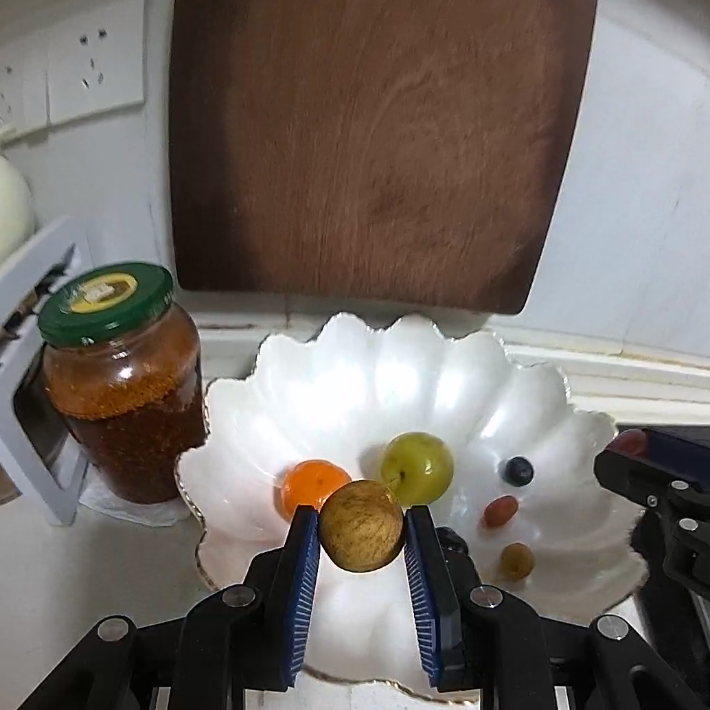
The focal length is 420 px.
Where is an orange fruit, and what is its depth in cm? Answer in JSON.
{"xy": [313, 483], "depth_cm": 24.6}
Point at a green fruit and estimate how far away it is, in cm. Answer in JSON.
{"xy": [418, 467], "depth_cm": 25.6}
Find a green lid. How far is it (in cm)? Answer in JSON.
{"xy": [110, 318], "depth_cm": 17.9}
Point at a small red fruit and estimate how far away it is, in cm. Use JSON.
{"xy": [500, 511], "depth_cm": 26.6}
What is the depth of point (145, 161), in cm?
24.3
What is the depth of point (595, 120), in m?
0.229
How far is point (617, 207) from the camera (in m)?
0.280
